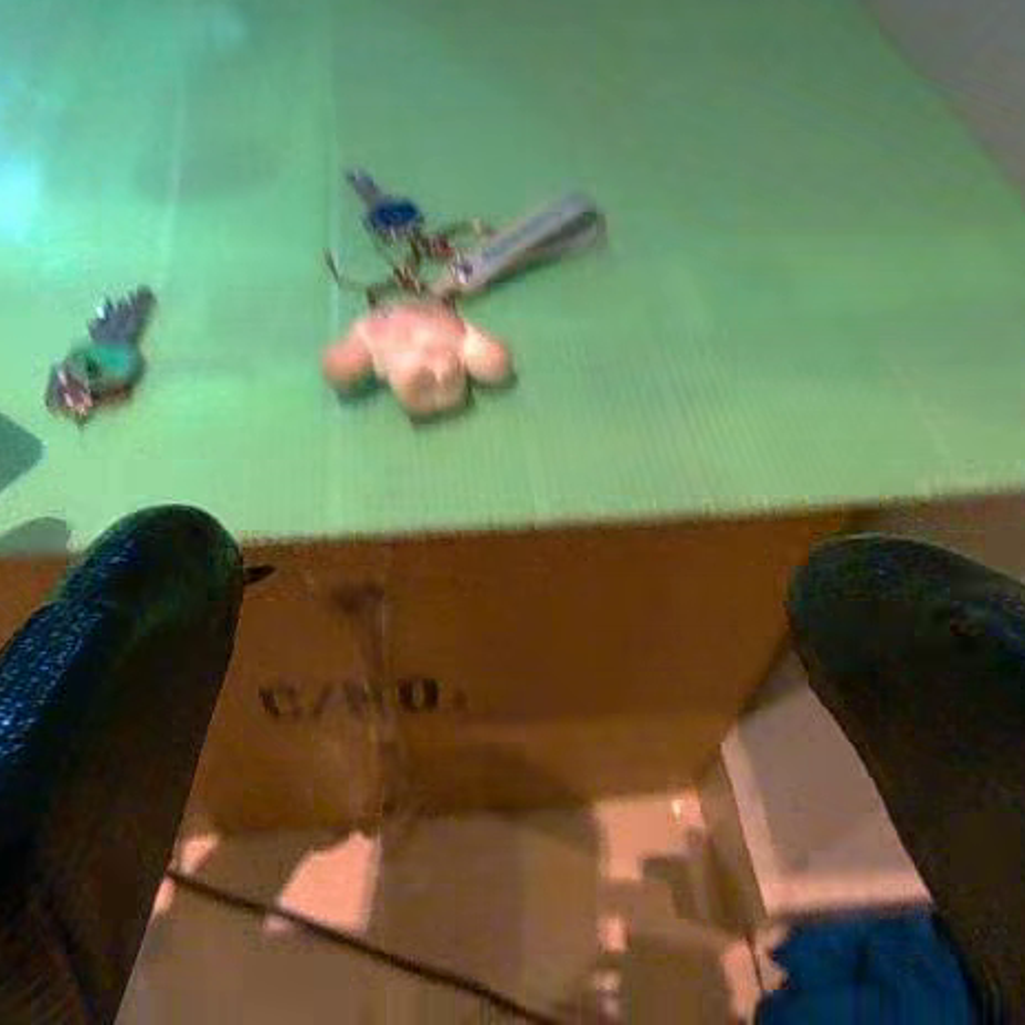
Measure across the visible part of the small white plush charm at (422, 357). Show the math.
Physical size ≈ 4.7 cm
Edge pixels: (349, 332), (500, 384)
Size in the image = sqrt((500 - 349)^2 + (384 - 332)^2) = 160 px
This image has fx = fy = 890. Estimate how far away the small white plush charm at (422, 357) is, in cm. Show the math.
Distance = focal length * physical size / size in the image = 890 * 4.7 / 160 = 26.1 cm
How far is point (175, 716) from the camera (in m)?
0.08
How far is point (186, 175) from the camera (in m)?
0.36
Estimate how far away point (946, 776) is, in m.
0.08
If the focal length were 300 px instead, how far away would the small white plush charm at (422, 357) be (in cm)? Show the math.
Distance = focal length * physical size / size in the image = 300 * 4.7 / 160 = 8.8 cm
